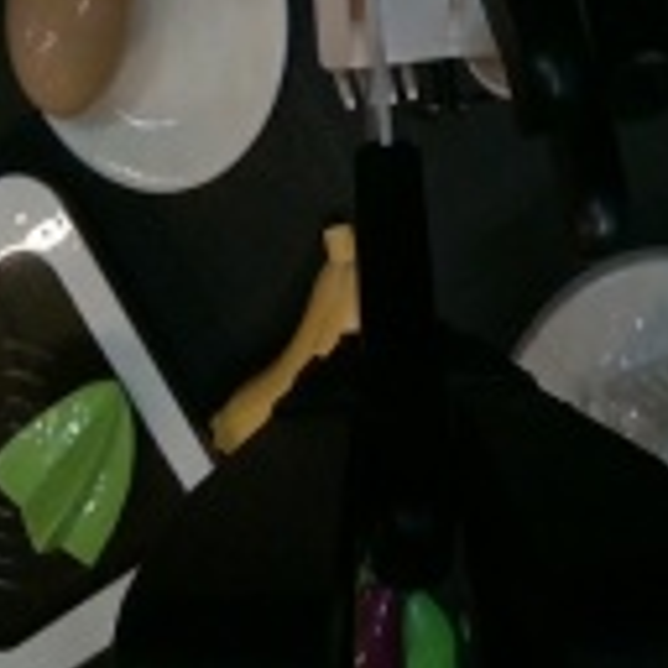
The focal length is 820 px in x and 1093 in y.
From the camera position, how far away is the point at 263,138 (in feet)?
1.07

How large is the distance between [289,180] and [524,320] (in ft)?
0.37

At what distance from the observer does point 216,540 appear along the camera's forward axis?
8.5 centimetres

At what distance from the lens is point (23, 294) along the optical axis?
31.2 centimetres

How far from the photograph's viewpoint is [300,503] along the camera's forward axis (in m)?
0.09

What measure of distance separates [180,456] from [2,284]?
85mm

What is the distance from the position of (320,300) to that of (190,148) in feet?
0.22

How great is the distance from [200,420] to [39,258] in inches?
3.67

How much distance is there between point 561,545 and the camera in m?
0.08

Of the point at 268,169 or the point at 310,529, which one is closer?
the point at 310,529

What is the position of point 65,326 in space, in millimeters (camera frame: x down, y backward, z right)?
(-3, -317, -103)

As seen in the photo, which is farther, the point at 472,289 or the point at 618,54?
the point at 472,289

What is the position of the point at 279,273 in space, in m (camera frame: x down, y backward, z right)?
(-0.019, -0.346, -0.023)

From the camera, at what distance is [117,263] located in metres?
0.34

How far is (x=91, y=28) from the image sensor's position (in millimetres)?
271

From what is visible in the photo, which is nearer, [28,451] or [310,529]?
[310,529]

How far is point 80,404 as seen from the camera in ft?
1.00

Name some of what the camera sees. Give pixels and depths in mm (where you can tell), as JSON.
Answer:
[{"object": "brown egg", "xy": [70, 7], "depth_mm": 267}, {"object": "green leaf", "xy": [2, 467], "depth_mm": 299}, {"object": "cleaver", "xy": [399, 253]}]
